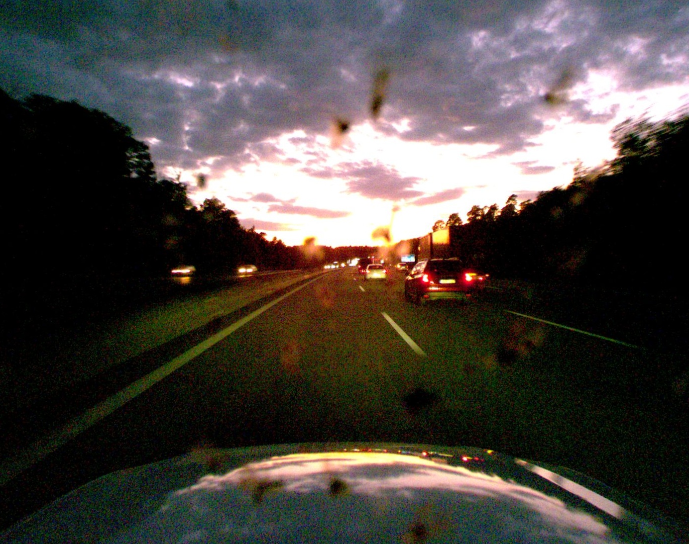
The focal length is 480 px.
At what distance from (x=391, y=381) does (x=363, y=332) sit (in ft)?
13.8

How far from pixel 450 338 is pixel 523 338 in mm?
1374

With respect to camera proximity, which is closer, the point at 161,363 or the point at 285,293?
the point at 161,363

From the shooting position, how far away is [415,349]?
8.58 m

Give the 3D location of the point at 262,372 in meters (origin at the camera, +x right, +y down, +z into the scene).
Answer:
(-1.17, 1.40, 6.86)

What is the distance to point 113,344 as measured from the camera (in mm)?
7567

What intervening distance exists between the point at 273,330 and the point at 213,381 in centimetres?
488

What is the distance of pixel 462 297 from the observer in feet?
48.9

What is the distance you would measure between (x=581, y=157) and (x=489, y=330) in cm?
7066

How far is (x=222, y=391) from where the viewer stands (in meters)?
5.81

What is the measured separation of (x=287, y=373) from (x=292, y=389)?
0.75m

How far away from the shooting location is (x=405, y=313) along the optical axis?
14780mm

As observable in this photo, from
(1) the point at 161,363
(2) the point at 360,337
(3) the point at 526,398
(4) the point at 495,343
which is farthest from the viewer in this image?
(2) the point at 360,337

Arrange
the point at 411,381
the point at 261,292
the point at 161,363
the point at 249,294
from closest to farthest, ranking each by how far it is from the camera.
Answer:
the point at 411,381, the point at 161,363, the point at 249,294, the point at 261,292

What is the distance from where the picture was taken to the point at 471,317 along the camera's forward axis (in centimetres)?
1307

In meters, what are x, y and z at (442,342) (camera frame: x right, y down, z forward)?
(1.86, 1.31, 9.22)

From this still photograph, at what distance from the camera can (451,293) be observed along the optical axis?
1492 cm

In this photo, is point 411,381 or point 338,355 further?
point 338,355

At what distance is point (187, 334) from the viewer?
10.6 metres

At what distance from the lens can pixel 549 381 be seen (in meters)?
6.22

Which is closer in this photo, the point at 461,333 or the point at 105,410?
the point at 105,410

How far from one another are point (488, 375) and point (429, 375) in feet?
2.57

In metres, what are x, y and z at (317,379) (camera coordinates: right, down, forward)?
(-0.35, 1.40, 6.42)
